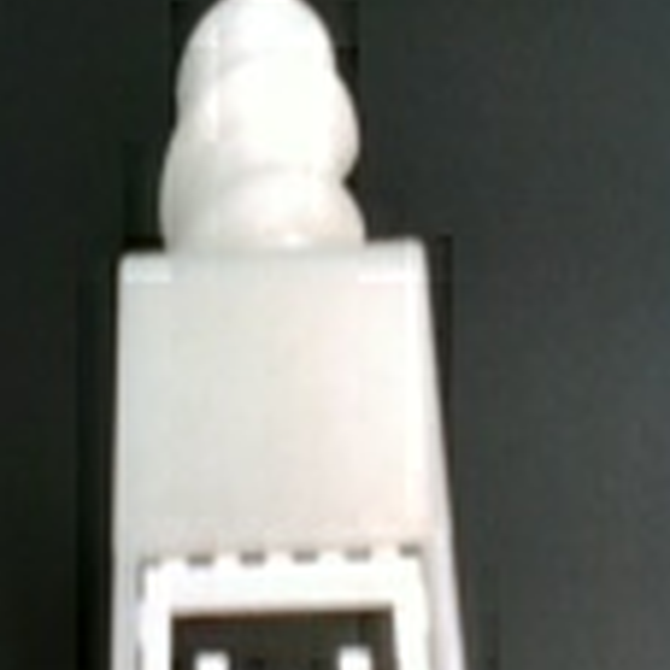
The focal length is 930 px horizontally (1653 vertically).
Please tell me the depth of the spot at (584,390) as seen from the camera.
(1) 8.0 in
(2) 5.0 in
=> 2
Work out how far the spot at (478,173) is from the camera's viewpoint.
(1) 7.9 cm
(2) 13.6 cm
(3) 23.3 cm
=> 2
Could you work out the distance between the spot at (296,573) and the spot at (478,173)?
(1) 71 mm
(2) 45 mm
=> 1
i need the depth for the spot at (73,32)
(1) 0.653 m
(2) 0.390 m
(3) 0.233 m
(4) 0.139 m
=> 4
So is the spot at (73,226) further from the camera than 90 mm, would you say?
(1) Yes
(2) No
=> 1
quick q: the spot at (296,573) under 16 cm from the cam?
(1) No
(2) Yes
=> 2
